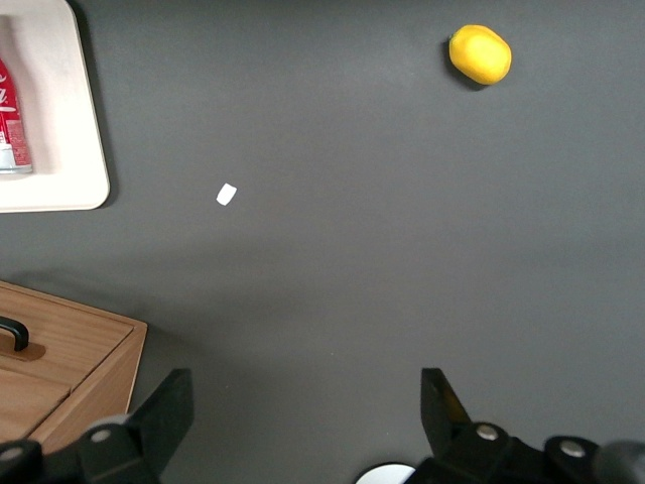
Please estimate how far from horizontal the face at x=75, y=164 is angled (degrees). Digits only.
1
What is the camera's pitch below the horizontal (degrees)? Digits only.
74
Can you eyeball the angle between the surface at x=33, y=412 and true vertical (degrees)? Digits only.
4
